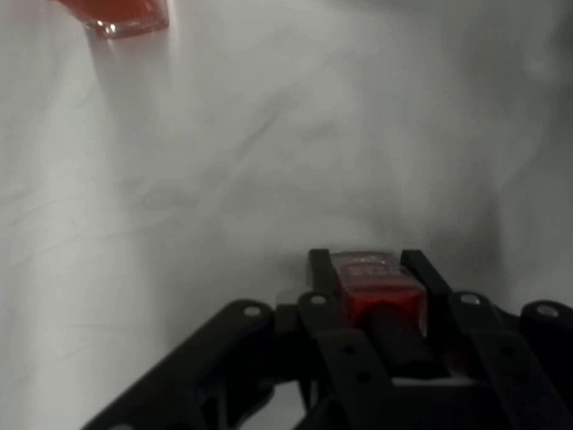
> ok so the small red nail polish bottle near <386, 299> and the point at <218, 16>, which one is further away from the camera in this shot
The point at <218, 16> is more distant.
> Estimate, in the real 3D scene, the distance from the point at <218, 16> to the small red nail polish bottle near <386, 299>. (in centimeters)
Around 11.7 centimeters, point to point.
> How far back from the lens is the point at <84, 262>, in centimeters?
About 17.6 centimeters from the camera.
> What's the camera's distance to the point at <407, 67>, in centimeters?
It's 16.8 centimeters away.
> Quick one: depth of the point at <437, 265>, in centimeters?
Somewhere near 17.7 centimeters.
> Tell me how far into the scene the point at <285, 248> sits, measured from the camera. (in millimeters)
176 millimeters, roughly.
